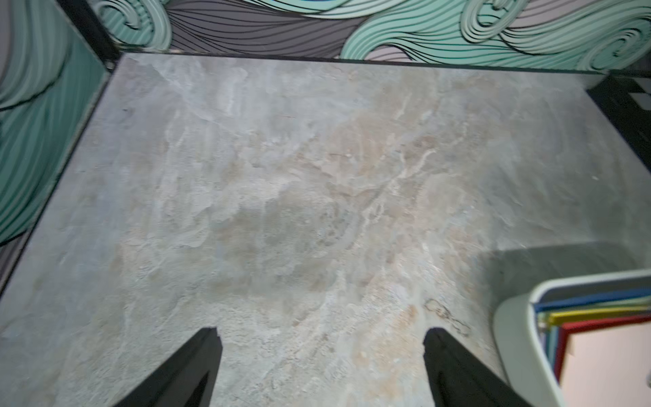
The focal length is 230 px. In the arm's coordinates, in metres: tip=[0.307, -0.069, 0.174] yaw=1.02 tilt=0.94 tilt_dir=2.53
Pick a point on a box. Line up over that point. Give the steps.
Box: pixel (518, 338)
Going straight down, the gripper lands at: (309, 333)
Gap right in the image ≈ 0.204 m
Gap up in the image ≈ -0.006 m
Image right, in the arm's axes = (cos(yaw), sin(yaw)) = (cos(1.02), sin(1.02)) = (0.523, 0.852)
Image up, in the arm's axes = (-sin(yaw), cos(yaw)) = (-0.852, 0.523)
Move = gap right * image right + gap up * image up = 0.204 * (0.523, 0.852) + (-0.006) * (-0.852, 0.523) = (0.112, 0.171) m
Target = tip + move = (0.307, -0.069) + (0.112, 0.171) = (0.419, 0.102) m
Length of the move = sqrt(0.112^2 + 0.171^2) = 0.204 m
Lined up already (within 0.02 m)? 0.204 >= 0.02, so no
